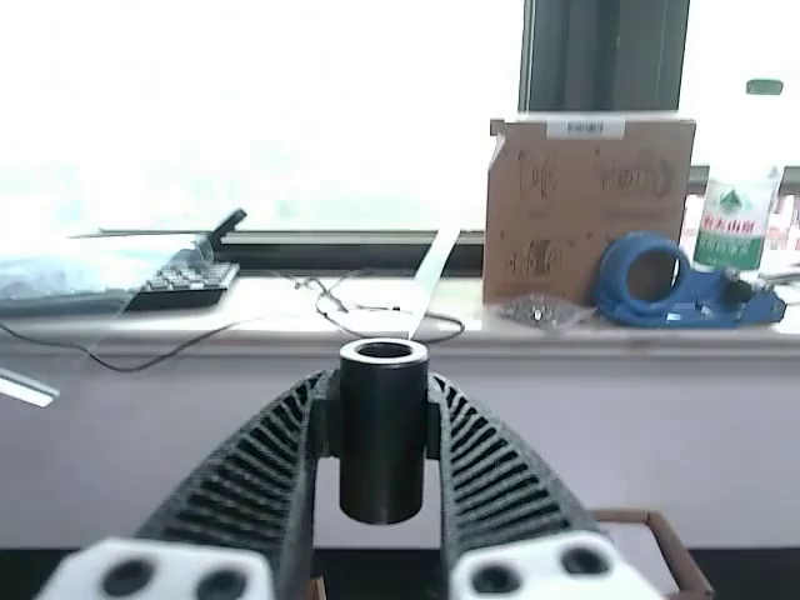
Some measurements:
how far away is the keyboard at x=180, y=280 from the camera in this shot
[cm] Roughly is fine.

54 cm from the camera.

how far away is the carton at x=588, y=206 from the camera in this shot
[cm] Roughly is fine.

50 cm from the camera.

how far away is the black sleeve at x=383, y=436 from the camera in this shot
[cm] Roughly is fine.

12 cm from the camera.

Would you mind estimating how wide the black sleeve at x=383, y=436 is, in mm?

I'd say 19 mm.

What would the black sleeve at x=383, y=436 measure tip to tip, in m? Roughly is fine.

I'd say 0.04 m.

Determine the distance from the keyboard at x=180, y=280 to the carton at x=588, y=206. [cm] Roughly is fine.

Somewhere around 38 cm.

